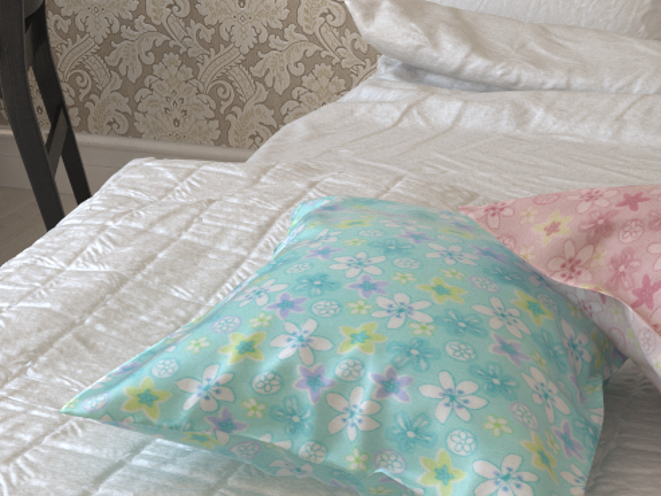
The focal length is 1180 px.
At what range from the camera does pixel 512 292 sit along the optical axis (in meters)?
0.87

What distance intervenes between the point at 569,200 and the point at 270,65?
176cm

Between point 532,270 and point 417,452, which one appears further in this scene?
point 532,270

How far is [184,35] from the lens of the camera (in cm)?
265

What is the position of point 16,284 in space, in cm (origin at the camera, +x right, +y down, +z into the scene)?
(-30, 3, 118)

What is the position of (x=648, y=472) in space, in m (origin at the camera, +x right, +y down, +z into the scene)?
(0.23, 0.16, 0.86)

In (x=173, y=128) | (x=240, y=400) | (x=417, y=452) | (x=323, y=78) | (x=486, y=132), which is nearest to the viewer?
(x=417, y=452)

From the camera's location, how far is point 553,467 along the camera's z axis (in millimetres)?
776

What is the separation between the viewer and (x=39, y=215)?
2.80 meters

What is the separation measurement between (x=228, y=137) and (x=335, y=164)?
3.79ft

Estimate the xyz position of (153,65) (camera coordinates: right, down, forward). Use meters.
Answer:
(-0.40, -0.42, 2.71)

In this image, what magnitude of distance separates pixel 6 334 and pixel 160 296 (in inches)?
5.7

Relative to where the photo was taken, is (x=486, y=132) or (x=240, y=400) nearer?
(x=240, y=400)

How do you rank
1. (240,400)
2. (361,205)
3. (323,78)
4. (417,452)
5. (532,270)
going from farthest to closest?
(323,78)
(361,205)
(532,270)
(240,400)
(417,452)

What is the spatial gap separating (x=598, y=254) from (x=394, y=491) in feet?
0.75

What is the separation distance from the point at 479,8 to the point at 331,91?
620 mm

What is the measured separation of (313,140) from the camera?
5.52ft

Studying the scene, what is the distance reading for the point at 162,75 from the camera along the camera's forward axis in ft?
8.89

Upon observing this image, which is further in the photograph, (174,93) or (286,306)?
(174,93)

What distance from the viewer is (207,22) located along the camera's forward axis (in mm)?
2612

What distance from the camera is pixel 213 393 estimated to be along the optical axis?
33.0 inches

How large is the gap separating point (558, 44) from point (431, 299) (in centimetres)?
109

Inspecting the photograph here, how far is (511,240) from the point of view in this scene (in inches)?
35.1
